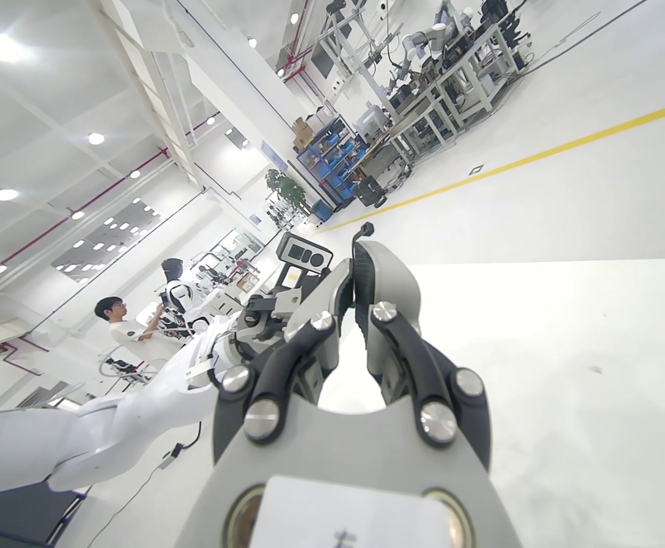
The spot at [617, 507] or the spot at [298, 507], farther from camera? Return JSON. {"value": "spot at [617, 507]"}
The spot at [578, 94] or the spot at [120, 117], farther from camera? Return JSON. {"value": "spot at [120, 117]"}
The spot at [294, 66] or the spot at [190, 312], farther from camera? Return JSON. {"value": "spot at [294, 66]"}
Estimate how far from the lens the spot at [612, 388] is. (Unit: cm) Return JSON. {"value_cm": 27}
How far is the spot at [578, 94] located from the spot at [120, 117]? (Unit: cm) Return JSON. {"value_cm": 728}
